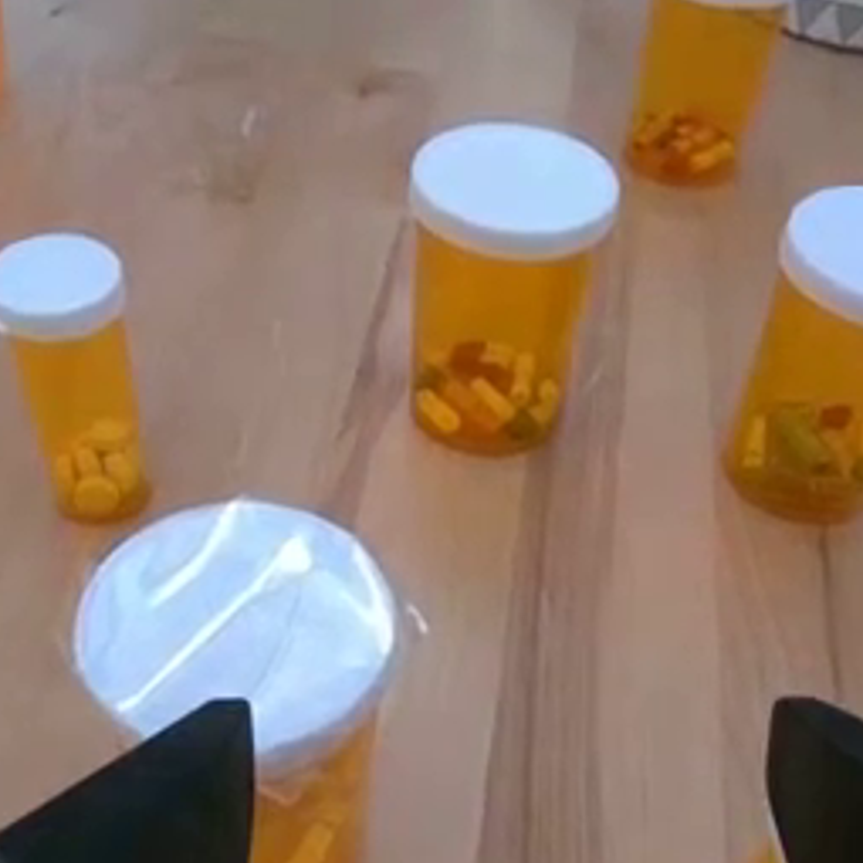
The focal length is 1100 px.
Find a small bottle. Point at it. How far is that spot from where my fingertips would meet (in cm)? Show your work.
Where the fingertips would meet: at (520, 753), depth ≈ 11.0 cm
Small bottle: at (512, 184), depth ≈ 23.2 cm
Forward = object depth - fingertip depth = 23.2 - 11.0 = 12.2 cm
Right of the fingertips ≈ 1.0 cm
Down from the fingertips ≈ -9.9 cm
Distance = √(forward² + right² + down²) = √(12.2² + 1.0² + (-9.9)²) = 15.7 cm
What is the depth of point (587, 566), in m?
0.25
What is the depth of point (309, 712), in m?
0.14
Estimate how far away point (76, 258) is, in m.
0.21
